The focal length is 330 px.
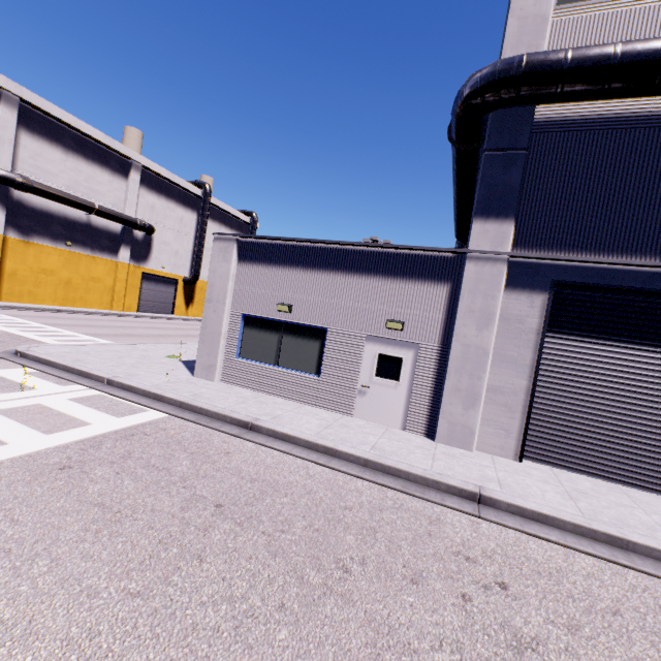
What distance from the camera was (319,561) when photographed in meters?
4.09

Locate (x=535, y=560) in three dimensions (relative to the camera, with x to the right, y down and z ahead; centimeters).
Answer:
(297, 332, 478)

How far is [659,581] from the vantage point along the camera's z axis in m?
4.73

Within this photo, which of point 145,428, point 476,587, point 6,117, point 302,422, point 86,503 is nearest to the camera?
point 476,587

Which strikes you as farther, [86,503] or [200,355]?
[200,355]

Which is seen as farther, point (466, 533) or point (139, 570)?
point (466, 533)

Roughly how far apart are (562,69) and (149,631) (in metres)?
11.1

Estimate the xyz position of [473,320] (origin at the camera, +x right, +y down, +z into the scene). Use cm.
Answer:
(356, -24, 823)

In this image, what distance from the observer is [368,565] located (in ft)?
13.6

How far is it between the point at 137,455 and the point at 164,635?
366 cm

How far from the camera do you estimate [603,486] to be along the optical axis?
727cm

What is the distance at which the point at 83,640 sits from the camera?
277 cm

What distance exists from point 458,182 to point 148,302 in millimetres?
36000

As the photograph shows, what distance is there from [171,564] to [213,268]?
908 centimetres

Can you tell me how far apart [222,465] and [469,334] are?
6.34m

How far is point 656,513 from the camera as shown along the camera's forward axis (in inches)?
249

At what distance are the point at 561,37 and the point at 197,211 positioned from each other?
135ft

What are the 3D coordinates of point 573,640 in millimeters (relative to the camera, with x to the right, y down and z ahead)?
(2597, 3314, 3529)

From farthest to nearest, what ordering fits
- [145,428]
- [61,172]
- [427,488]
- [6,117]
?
[61,172], [6,117], [145,428], [427,488]

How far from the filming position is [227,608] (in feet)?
10.7

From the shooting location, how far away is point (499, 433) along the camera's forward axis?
26.8 feet

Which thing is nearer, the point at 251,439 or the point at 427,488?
the point at 427,488

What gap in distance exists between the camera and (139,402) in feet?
28.1
